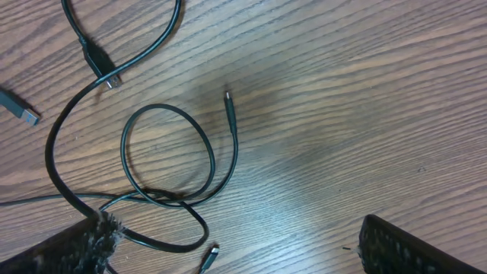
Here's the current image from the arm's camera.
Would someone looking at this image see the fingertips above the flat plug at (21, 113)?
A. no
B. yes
A
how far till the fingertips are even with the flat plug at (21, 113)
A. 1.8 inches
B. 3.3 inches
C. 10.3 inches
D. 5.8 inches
D
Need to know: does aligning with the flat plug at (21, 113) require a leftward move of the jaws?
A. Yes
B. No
A
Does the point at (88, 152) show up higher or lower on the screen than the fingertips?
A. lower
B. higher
B
